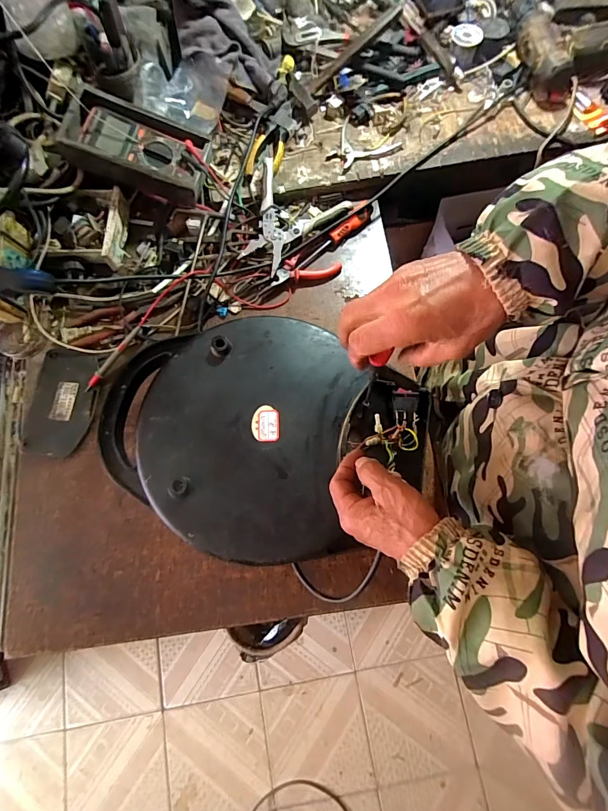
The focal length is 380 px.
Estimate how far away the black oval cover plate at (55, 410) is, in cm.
56.1
